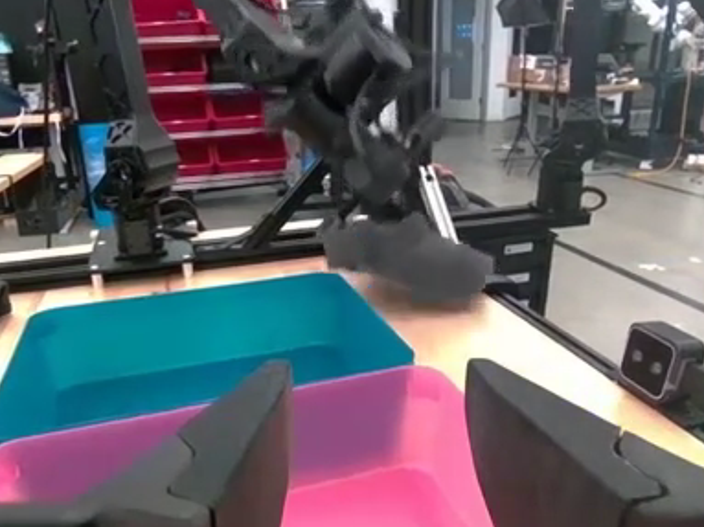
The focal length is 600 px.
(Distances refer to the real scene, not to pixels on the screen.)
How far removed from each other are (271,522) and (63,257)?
0.750m

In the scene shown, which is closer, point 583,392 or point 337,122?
point 583,392

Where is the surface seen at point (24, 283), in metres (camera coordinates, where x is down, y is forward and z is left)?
(0.024, 0.696, 0.394)

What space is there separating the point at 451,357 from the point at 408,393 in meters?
0.165

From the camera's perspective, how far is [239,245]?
789 mm

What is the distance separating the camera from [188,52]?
4811 mm

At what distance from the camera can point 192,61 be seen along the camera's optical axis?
483.3 cm

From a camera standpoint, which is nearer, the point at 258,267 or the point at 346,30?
the point at 346,30

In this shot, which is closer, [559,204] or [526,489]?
[526,489]

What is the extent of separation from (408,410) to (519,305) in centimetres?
28.4

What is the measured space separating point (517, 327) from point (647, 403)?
152 mm

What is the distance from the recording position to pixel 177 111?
4829 millimetres

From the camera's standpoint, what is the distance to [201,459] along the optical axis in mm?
67

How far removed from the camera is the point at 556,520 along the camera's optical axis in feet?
0.239

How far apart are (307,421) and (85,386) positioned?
24.2cm

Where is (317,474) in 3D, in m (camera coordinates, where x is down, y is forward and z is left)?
(0.133, 0.369, 0.022)

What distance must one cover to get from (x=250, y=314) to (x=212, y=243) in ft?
1.016

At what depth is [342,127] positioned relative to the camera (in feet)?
1.936

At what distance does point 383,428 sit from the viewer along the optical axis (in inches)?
14.73

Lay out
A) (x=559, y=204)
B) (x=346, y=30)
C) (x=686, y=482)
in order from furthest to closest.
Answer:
(x=559, y=204)
(x=346, y=30)
(x=686, y=482)

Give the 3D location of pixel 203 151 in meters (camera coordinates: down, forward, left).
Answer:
(-0.928, 4.936, 1.241)

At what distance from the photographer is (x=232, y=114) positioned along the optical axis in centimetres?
492.1

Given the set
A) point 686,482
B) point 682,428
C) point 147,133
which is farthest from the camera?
point 147,133
